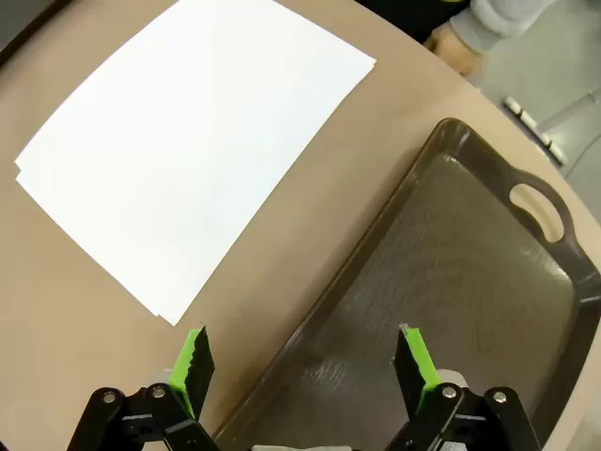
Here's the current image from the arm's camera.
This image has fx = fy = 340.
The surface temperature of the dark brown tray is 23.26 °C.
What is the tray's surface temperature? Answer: 23.26 °C
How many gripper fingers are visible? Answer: Two gripper fingers
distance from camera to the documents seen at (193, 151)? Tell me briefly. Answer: Approximately 10.2 inches.
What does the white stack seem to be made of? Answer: It seems to be made of paper.
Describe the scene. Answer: A stack of blank white sheets and a dark brown tray with a cut-out handle lie on a tan table. Two black gripper fingers with bright green parts reach in from the bottom edge. Part of a person in a grey sleeve is visible near the table's far edge.
